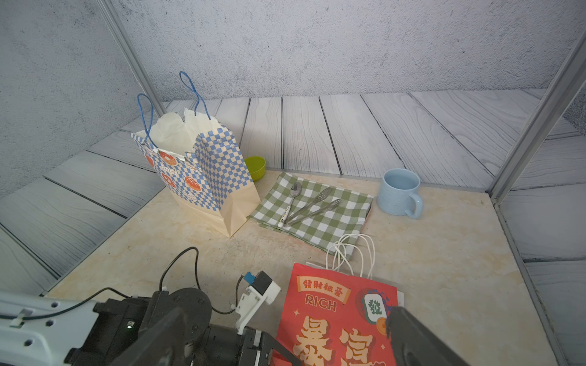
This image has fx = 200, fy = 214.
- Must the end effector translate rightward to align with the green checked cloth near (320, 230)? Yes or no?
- yes
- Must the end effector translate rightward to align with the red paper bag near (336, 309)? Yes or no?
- yes
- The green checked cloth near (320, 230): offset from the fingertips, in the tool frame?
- 3.0 inches to the right, 8.9 inches down, 14.7 inches forward
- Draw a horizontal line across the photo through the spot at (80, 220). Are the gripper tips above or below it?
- below
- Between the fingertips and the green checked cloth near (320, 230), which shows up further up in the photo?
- the green checked cloth near (320, 230)
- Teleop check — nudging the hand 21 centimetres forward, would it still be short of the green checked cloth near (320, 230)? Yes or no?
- yes
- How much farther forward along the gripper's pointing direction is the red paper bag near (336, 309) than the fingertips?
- 7.6 inches
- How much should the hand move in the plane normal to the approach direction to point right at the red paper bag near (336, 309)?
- 3.4 inches to the right, 10.4 inches down
